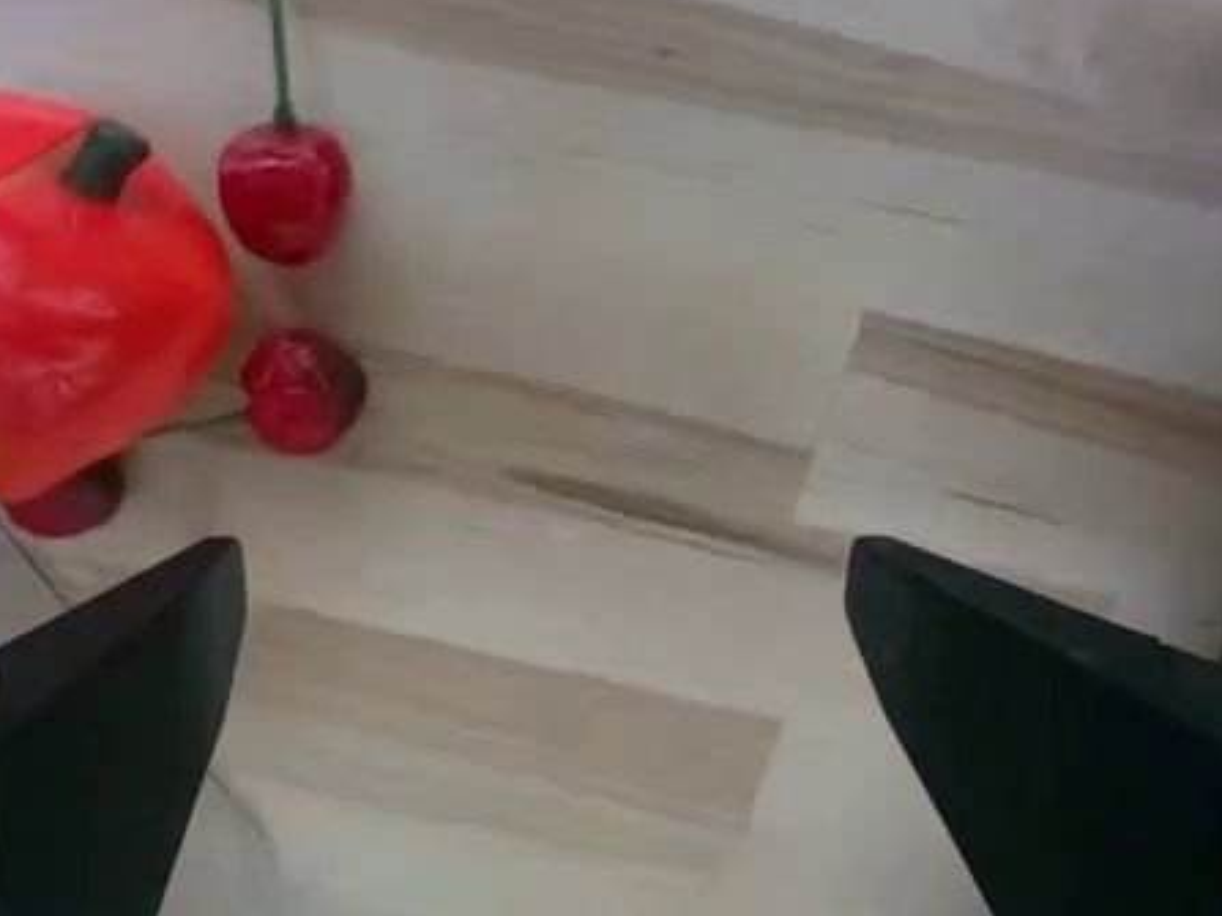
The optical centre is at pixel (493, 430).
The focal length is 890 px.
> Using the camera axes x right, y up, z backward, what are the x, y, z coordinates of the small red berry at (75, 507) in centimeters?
(-7.7, -1.6, -16.6)
